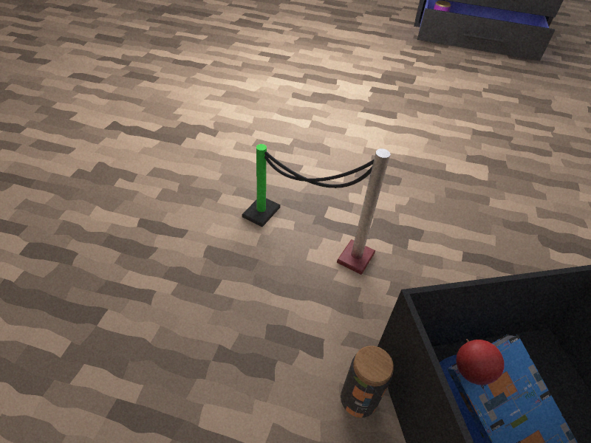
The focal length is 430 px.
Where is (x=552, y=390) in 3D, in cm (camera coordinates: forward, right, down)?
(82.6, 49.7, 32.7)

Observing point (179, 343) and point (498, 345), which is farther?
point (179, 343)

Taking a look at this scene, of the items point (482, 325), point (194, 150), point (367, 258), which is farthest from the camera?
point (194, 150)

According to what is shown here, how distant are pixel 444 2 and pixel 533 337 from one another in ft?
4.97

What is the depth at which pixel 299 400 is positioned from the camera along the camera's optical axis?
0.79 metres

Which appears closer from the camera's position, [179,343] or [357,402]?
[357,402]

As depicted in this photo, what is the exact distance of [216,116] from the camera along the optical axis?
1.40 m

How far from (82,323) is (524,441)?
835 mm

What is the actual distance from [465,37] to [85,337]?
1784 mm

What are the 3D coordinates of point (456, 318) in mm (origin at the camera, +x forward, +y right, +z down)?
(799, 300, 182)

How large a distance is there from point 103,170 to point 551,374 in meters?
1.18

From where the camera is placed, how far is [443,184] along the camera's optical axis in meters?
1.23

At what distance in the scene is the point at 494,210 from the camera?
1.17 m

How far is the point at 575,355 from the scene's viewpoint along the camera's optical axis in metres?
0.85

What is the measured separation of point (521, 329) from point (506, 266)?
0.603ft

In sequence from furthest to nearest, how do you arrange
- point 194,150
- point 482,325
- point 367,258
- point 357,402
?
point 194,150 → point 367,258 → point 482,325 → point 357,402

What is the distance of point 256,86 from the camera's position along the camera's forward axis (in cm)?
154.6

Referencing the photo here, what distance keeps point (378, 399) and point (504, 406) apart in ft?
0.67

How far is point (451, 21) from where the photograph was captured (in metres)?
1.77

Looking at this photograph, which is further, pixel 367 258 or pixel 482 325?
pixel 367 258

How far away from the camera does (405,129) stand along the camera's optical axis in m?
1.41

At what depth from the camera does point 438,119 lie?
1.46m

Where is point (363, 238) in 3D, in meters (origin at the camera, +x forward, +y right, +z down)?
(0.953, 0.151, 0.039)
